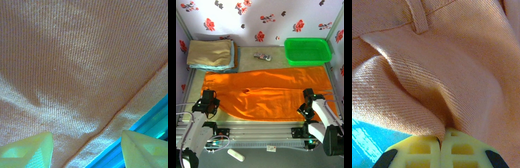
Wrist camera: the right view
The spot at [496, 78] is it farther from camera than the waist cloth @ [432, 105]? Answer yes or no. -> Yes
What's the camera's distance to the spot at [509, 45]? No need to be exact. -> 5 inches
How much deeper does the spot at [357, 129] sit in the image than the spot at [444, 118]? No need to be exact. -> 1 inch
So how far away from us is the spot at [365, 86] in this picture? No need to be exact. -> 3 inches
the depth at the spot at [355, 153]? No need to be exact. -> 5 inches
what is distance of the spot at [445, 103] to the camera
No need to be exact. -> 3 inches
